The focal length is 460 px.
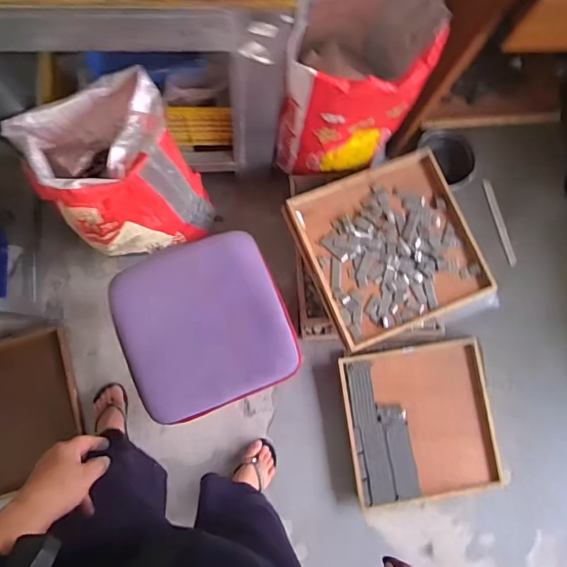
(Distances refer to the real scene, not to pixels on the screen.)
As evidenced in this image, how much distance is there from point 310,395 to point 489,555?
67.4 centimetres

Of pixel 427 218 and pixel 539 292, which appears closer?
pixel 427 218

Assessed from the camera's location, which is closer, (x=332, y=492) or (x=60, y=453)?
(x=60, y=453)

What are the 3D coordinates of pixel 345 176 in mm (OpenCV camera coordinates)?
(162, -282, 1220)

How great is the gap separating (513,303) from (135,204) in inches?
52.48

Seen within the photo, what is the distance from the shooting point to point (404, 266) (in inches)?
46.19

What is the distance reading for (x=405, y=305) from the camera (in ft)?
3.787

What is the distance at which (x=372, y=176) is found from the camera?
1.201 meters

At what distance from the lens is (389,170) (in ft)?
3.937

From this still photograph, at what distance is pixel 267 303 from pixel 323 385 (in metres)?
0.560

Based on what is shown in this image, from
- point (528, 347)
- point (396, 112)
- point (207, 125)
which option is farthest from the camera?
point (528, 347)

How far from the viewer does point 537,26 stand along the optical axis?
78.5cm

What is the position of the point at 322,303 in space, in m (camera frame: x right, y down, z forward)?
(0.099, 0.052, 1.192)

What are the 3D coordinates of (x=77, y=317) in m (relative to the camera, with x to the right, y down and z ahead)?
(-0.580, 0.097, 1.303)

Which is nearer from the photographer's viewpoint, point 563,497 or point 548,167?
point 563,497

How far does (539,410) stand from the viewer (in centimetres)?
141.5

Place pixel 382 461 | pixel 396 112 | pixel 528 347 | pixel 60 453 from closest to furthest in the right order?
pixel 60 453 < pixel 396 112 < pixel 382 461 < pixel 528 347

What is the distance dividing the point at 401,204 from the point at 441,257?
6.69 inches

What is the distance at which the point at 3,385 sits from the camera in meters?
1.243

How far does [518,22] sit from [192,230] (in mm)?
881

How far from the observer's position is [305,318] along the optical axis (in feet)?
4.199

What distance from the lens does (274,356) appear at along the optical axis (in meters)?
0.854

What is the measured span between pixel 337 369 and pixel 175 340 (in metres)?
0.555
